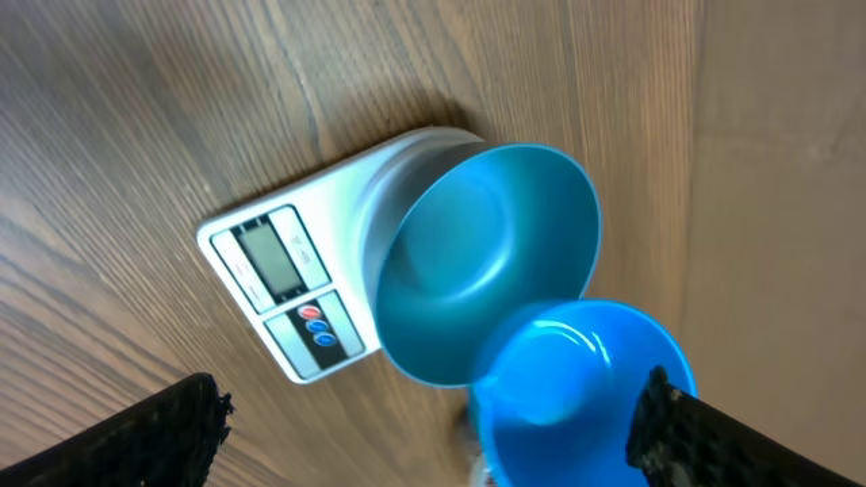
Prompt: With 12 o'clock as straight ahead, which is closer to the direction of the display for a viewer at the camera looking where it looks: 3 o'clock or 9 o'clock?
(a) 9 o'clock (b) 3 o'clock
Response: (a) 9 o'clock

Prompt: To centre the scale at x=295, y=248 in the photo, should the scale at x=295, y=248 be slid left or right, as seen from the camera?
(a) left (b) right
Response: (b) right

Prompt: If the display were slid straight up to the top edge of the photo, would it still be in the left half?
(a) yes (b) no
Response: (a) yes

